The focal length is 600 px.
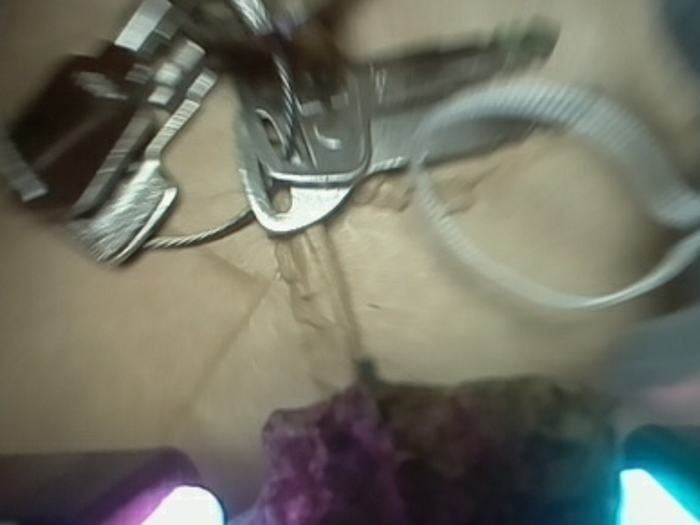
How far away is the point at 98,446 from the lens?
0.108m

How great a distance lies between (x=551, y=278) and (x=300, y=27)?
63 mm

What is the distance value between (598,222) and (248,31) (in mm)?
71

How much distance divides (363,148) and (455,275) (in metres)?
0.028

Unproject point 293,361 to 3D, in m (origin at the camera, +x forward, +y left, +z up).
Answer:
(0.106, 0.010, -0.018)

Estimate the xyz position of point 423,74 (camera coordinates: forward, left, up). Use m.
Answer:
(0.106, -0.013, 0.033)

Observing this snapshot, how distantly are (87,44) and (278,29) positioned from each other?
1.37 inches

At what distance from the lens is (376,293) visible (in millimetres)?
106

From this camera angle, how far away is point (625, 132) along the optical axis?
0.340 feet

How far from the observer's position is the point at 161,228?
10.8cm

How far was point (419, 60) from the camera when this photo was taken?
0.347ft

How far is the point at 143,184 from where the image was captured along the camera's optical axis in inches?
4.24

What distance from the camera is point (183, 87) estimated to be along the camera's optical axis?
10.7cm

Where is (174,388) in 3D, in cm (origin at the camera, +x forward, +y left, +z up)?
(10.8, 3.2, -2.3)

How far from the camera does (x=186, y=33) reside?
0.350 ft

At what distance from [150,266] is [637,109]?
3.63 inches

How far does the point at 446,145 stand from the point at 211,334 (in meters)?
0.054

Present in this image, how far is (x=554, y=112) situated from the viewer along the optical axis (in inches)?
4.12
